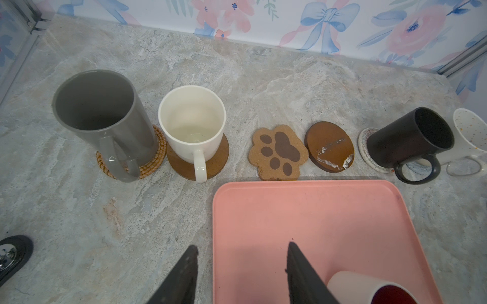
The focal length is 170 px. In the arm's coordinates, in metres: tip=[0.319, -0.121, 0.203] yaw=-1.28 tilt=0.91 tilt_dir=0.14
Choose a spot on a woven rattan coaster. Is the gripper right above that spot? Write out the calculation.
Woven rattan coaster: pixel (158, 155)
Where the gripper would land: (218, 242)
Error right in the image ≈ -0.107 m
Error up in the image ≈ 0.125 m
Image right, in the arm's axes = (cos(yaw), sin(yaw)) = (cos(-1.28), sin(-1.28)) = (0.287, -0.958)
Image up, in the arm's axes = (-sin(yaw), cos(yaw)) = (0.958, 0.287)
Move = error right × image right + error up × image up = -0.107 × (0.287, -0.958) + 0.125 × (0.958, 0.287) = (0.089, 0.138) m
Target = tip + move = (0.319, -0.121) + (0.089, 0.138) = (0.408, 0.017) m
Distance to move = √(0.089² + 0.138²) = 0.164 m
Lined up (within 0.02 m)? 0.164 ≥ 0.02, so no
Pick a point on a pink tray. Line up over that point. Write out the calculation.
Pink tray: pixel (316, 223)
Where the gripper would land: (218, 242)
Error right in the image ≈ 0.167 m
Error up in the image ≈ 0.025 m
Image right, in the arm's axes = (cos(yaw), sin(yaw)) = (cos(-1.28), sin(-1.28)) = (0.287, -0.958)
Image up, in the arm's axes = (-sin(yaw), cos(yaw)) = (0.958, 0.287)
Move = error right × image right + error up × image up = 0.167 × (0.287, -0.958) + 0.025 × (0.958, 0.287) = (0.072, -0.153) m
Target = tip + move = (0.319, -0.121) + (0.072, -0.153) = (0.391, -0.274) m
Distance to move = √(0.072² + (-0.153)²) = 0.169 m
Lined up already (within 0.02 m)? 0.169 ≥ 0.02, so no
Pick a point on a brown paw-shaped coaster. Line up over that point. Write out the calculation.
Brown paw-shaped coaster: pixel (279, 152)
Where the gripper would land: (218, 242)
Error right in the image ≈ 0.109 m
Error up in the image ≈ 0.144 m
Image right, in the arm's axes = (cos(yaw), sin(yaw)) = (cos(-1.28), sin(-1.28)) = (0.287, -0.958)
Image up, in the arm's axes = (-sin(yaw), cos(yaw)) = (0.958, 0.287)
Move = error right × image right + error up × image up = 0.109 × (0.287, -0.958) + 0.144 × (0.958, 0.287) = (0.169, -0.063) m
Target = tip + move = (0.319, -0.121) + (0.169, -0.063) = (0.488, -0.184) m
Distance to move = √(0.169² + (-0.063)²) = 0.180 m
Lined up already (within 0.02 m)? 0.180 ≥ 0.02, so no
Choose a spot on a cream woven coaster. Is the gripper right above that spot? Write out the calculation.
Cream woven coaster: pixel (364, 147)
Where the gripper would land: (218, 242)
Error right in the image ≈ 0.306 m
Error up in the image ≈ 0.171 m
Image right, in the arm's axes = (cos(yaw), sin(yaw)) = (cos(-1.28), sin(-1.28)) = (0.287, -0.958)
Image up, in the arm's axes = (-sin(yaw), cos(yaw)) = (0.958, 0.287)
Move = error right × image right + error up × image up = 0.306 × (0.287, -0.958) + 0.171 × (0.958, 0.287) = (0.252, -0.244) m
Target = tip + move = (0.319, -0.121) + (0.252, -0.244) = (0.571, -0.365) m
Distance to move = √(0.252² + (-0.244)²) = 0.351 m
Lined up (within 0.02 m)? 0.351 ≥ 0.02, so no
